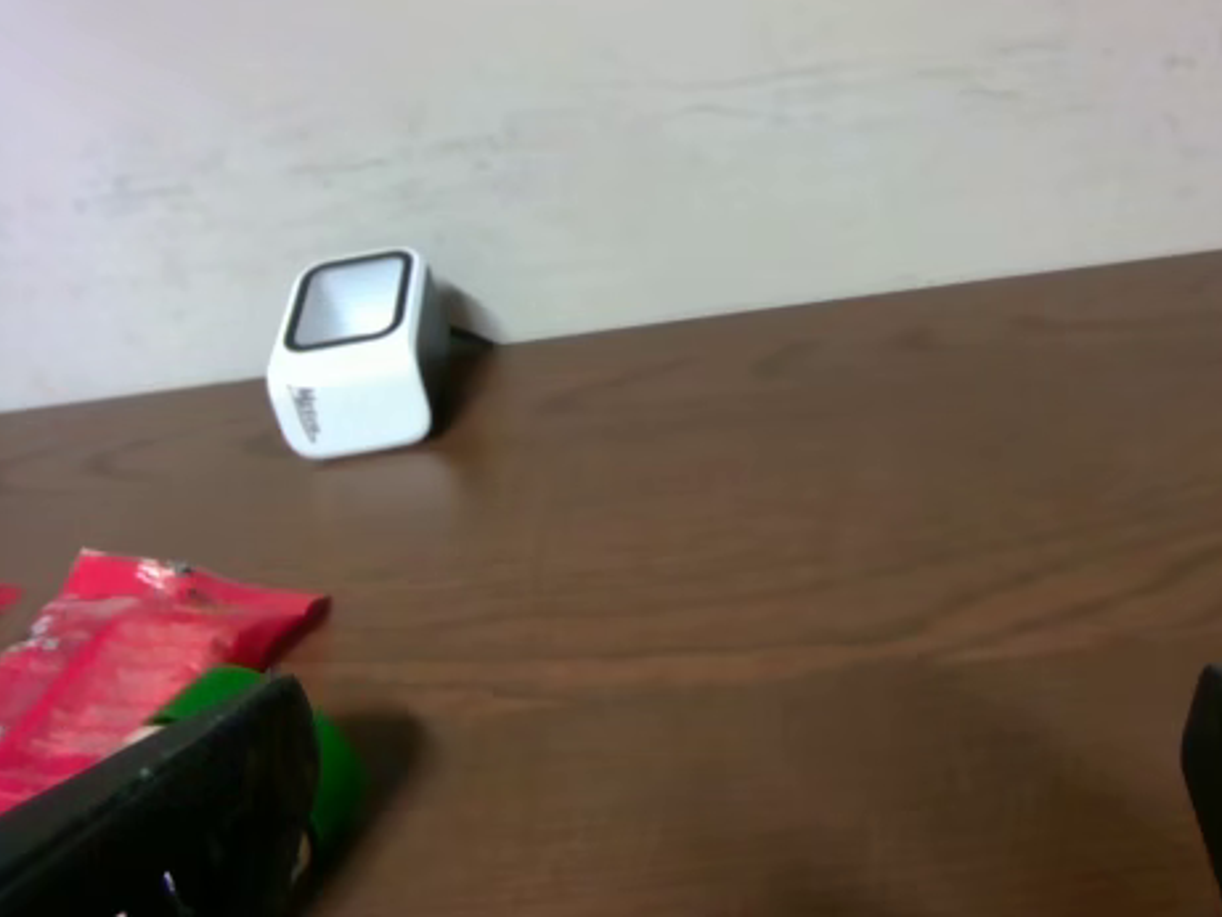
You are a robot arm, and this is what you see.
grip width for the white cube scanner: 102mm
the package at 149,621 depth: 340mm
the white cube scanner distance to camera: 482mm
